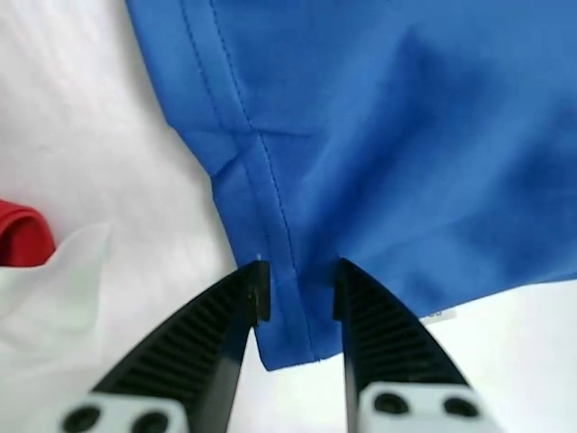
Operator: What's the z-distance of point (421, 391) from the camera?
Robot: 7.7cm
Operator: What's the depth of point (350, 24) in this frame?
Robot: 11.3cm
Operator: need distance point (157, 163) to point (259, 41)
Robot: 5.1cm
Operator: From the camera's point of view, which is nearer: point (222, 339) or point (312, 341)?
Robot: point (222, 339)
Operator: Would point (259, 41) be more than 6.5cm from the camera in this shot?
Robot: yes
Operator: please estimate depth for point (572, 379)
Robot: 16.8cm
